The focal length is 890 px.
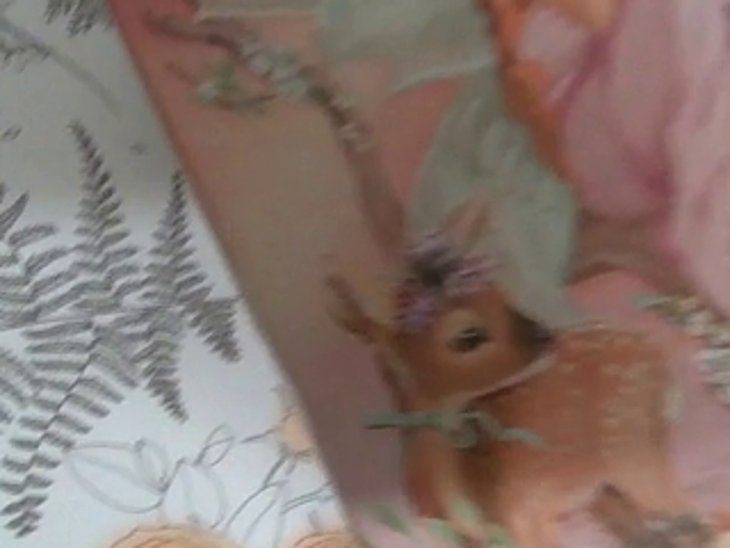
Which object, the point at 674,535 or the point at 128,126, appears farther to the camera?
the point at 128,126

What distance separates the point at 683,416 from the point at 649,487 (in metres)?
0.013

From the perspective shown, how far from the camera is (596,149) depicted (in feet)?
0.489

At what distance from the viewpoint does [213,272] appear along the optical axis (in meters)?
0.224

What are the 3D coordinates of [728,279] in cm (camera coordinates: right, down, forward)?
(6.2, 0.1, 14.9)

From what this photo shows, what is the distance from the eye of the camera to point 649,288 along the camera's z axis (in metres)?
0.147

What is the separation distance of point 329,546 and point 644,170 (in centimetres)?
12.4

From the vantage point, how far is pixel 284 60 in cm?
15.5

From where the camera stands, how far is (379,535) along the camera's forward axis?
0.492ft

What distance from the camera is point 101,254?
222 millimetres

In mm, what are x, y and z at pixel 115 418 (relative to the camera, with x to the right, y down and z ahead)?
(-61, 35, 217)

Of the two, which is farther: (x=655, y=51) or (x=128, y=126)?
(x=128, y=126)

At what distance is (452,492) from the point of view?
14.6 cm

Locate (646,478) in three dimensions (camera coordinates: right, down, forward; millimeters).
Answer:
(46, 33, 143)

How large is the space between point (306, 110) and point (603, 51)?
0.052 m

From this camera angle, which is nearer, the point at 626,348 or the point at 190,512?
the point at 626,348

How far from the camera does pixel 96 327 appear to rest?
21.9 centimetres

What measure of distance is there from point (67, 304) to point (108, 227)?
0.071 ft

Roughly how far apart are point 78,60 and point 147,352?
76 millimetres

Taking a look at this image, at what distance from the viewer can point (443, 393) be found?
0.147 m

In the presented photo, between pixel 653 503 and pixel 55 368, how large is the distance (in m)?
0.144
